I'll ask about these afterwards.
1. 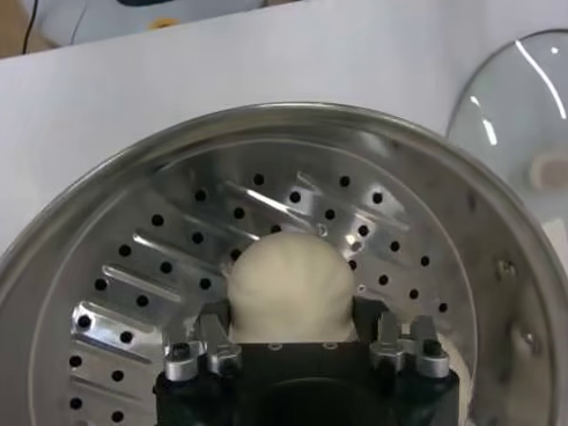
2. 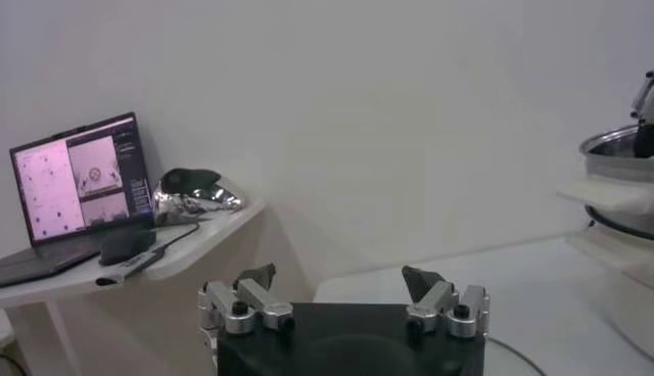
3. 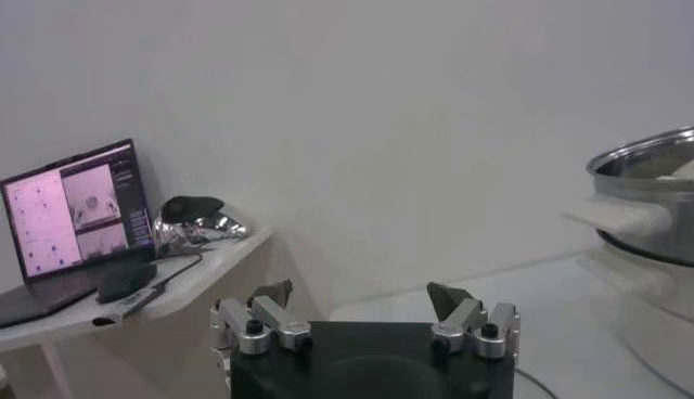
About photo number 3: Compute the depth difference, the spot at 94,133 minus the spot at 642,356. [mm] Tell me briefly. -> By about 400 mm.
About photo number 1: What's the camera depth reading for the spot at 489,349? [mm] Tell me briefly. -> Looks like 255 mm.
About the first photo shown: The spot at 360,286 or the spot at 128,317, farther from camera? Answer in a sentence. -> That's the spot at 360,286.
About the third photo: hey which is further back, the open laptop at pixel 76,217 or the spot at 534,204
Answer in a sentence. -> The open laptop at pixel 76,217 is the more distant one.
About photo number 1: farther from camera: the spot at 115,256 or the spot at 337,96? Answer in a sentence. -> The spot at 337,96 is more distant.
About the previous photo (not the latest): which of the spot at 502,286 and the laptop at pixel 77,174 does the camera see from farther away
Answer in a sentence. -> My answer is the laptop at pixel 77,174.
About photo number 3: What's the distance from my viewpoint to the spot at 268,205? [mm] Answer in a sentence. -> It's roughly 752 mm from the lens.
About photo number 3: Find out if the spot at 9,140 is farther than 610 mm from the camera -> yes
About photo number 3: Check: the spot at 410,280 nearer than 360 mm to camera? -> no
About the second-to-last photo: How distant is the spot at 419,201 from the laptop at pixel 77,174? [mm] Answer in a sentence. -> It comes to 781 mm.
